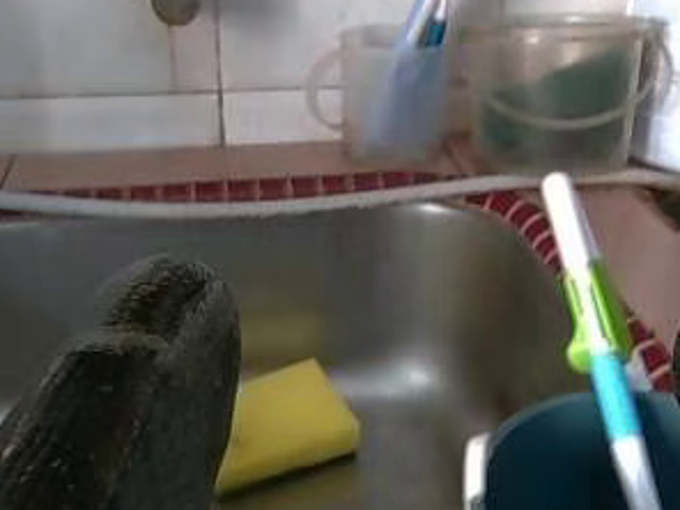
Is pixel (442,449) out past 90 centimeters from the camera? No.
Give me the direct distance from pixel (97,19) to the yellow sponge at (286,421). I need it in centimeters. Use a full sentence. The distance from pixel (97,19) to the yellow sponge at (286,421) is 27.5 centimeters.
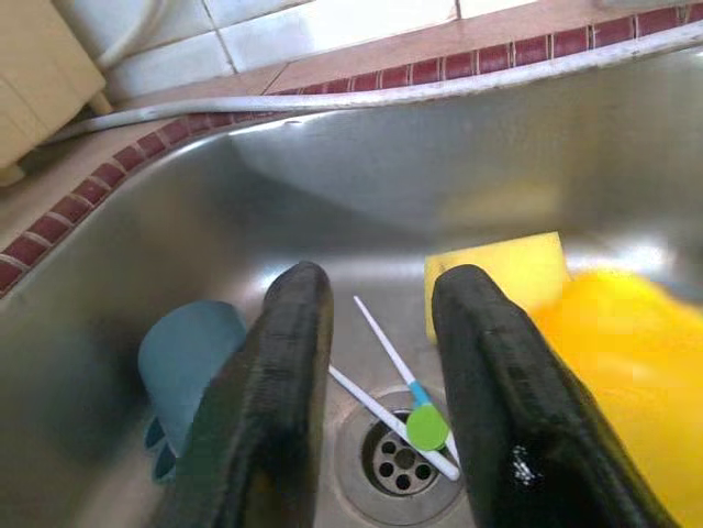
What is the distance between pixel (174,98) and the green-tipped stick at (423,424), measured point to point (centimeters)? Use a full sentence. The real-world distance between pixel (174,98) and the green-tipped stick at (423,424) is approximately 32.4 centimeters.
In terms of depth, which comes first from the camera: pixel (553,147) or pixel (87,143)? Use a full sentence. Of pixel (553,147) and pixel (87,143), the one in front from the camera's view is pixel (553,147).
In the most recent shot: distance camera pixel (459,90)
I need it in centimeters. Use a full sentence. The picture puts pixel (459,90) at a depth of 24.1 centimeters.
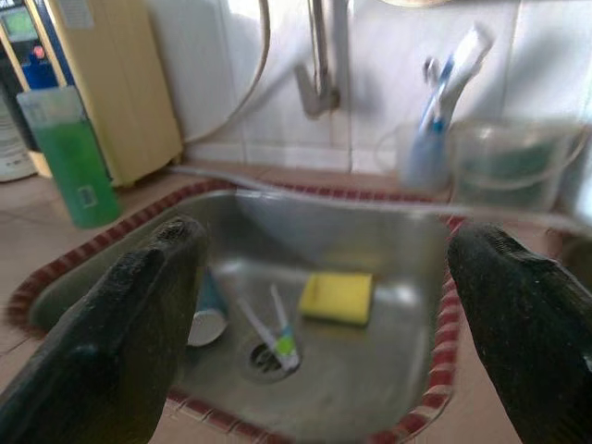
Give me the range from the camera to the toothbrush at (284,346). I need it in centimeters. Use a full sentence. The distance from the camera to the toothbrush at (284,346) comes out to 48.0 centimeters.
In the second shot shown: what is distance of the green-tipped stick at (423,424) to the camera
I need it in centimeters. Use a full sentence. The distance from the camera to the green-tipped stick at (423,424) comes out to 26.5 centimeters.
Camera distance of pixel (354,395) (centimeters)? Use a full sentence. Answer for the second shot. Seen from the camera, pixel (354,395) lies at a depth of 30.2 centimeters.
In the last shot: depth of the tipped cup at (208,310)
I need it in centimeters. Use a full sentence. Relative to the camera, the tipped cup at (208,310) sits at a depth of 47.1 centimeters.
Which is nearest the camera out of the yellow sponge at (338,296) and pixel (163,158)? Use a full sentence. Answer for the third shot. Of the two, the yellow sponge at (338,296) and pixel (163,158), the one nearest the camera is the yellow sponge at (338,296).
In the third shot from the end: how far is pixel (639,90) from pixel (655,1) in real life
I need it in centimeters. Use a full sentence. A straight line from pixel (655,1) to pixel (639,90) would be 5.9 centimeters long.
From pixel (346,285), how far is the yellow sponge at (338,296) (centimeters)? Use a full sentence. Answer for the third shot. The segment joining pixel (346,285) and the yellow sponge at (338,296) has a length of 2.1 centimeters.
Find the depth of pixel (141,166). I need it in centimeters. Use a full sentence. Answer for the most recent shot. The camera depth at pixel (141,166) is 57.5 centimeters.
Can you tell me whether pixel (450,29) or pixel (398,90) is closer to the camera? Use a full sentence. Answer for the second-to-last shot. In the depth comparison of pixel (450,29) and pixel (398,90), the closer one is pixel (398,90).
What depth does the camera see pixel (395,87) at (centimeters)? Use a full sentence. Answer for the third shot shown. The distance from the camera to pixel (395,87) comes out to 48.7 centimeters.
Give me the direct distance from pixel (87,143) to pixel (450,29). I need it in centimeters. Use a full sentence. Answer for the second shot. The estimated distance from pixel (450,29) to pixel (87,143) is 29.1 centimeters.
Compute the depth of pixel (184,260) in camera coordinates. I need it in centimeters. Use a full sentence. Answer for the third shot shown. Relative to the camera, pixel (184,260) sits at a depth of 8.3 centimeters.
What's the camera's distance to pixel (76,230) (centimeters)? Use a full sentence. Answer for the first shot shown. Looking through the camera, pixel (76,230) is about 54.6 centimeters away.
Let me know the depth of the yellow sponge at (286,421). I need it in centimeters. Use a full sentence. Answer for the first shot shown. The distance from the camera to the yellow sponge at (286,421) comes out to 56.8 centimeters.
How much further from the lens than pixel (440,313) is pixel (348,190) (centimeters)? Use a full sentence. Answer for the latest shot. The depth of pixel (348,190) exceeds that of pixel (440,313) by 21.4 centimeters.
